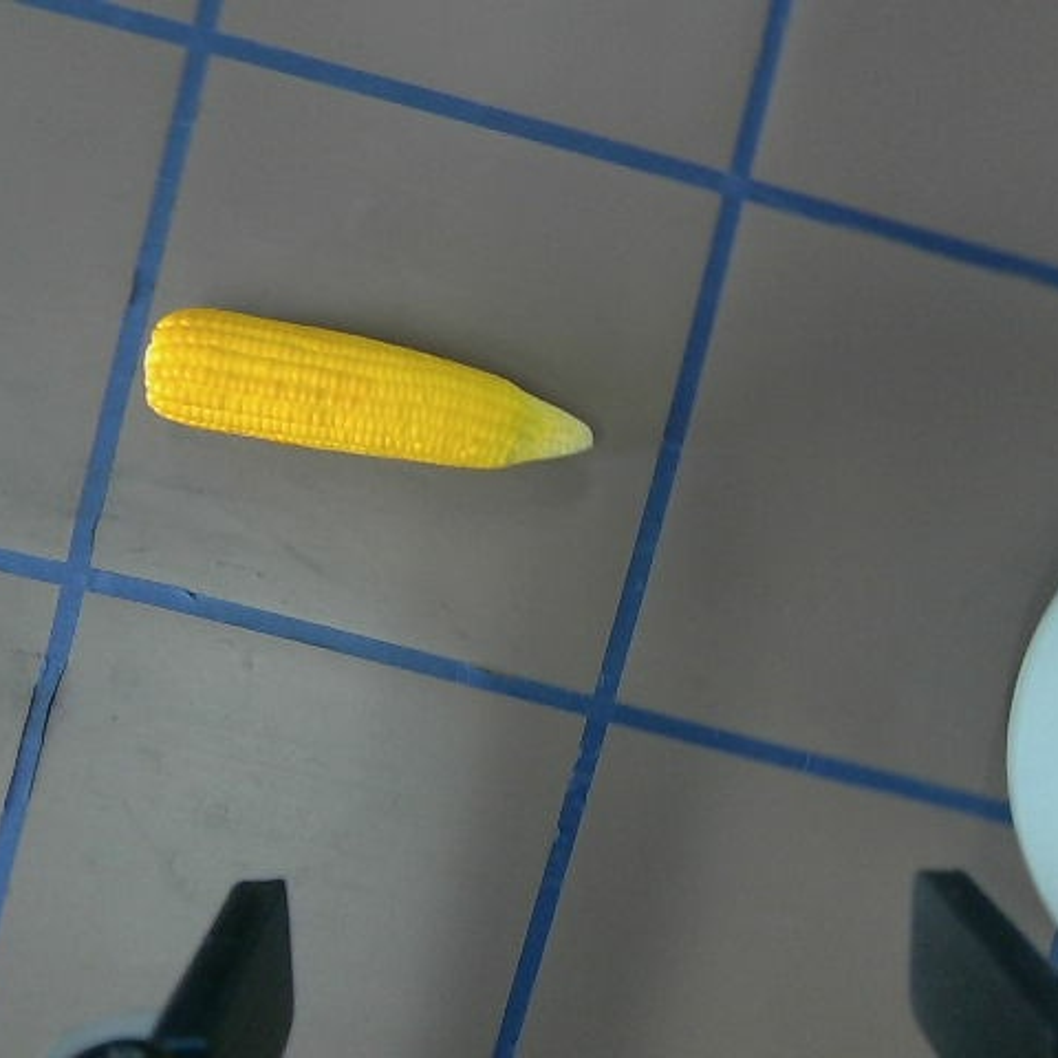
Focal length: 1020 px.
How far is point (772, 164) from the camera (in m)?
0.45
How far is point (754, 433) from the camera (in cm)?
45.8
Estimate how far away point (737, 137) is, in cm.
45.1
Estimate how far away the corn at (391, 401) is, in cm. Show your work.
Physical size ~ 18.3 cm
Endpoints: (145, 356), (591, 439)
Apparent size = sqrt((591 - 145)**2 + (439 - 356)**2) = 454 px
Depth = focal length * physical size / apparent size = 1020 * 18.3 / 454 = 41.1 cm
